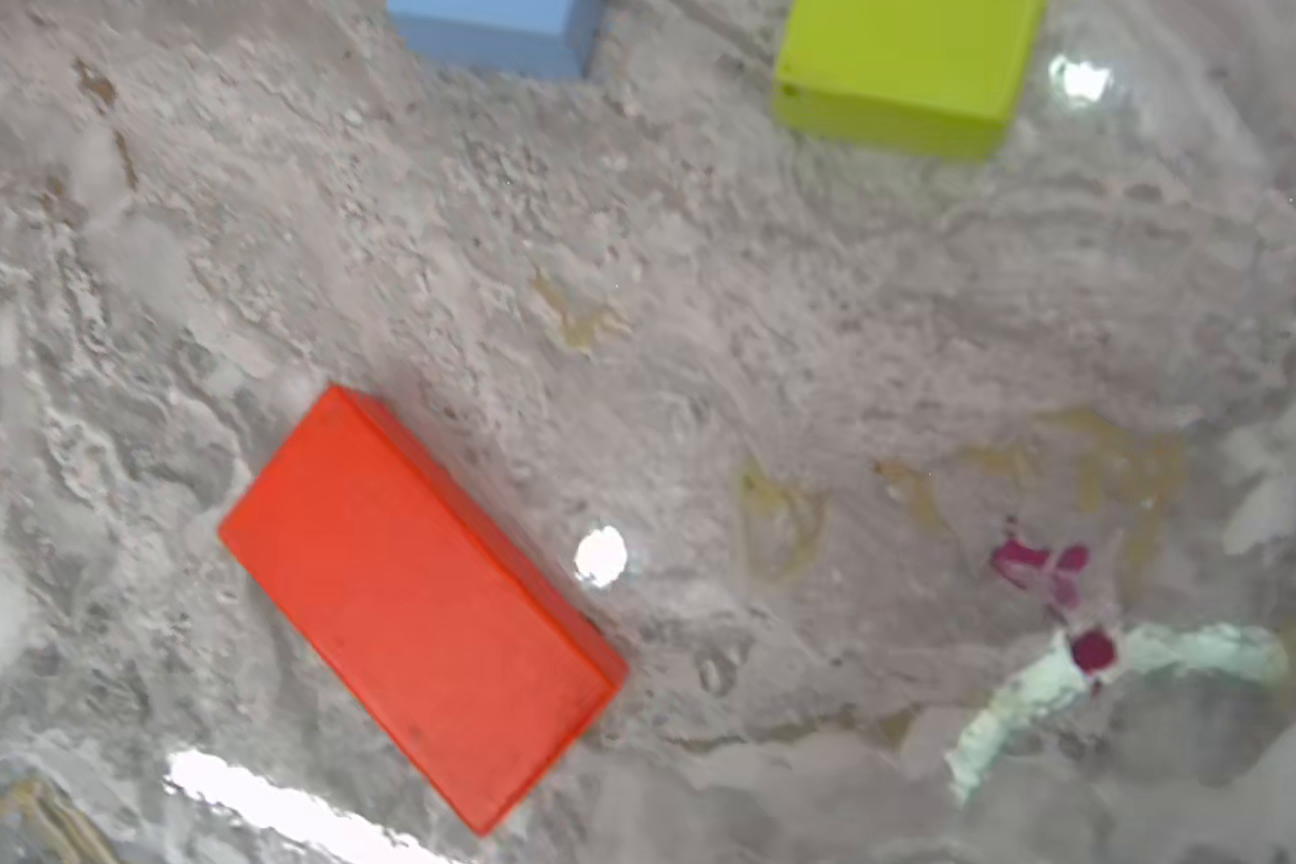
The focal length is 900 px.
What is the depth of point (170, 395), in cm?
15.8
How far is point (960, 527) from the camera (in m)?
0.125
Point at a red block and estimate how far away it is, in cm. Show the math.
Pixel: (456, 644)
Edges: (274, 455), (558, 755)
Size in pixels = √((558 - 274)² + (755 - 455)²) = 413 px
True size ≈ 5.9 cm
Distance = focal length · true size / size in pixels = 900 · 5.9 / 413 = 12.9 cm
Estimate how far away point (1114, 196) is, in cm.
12.1
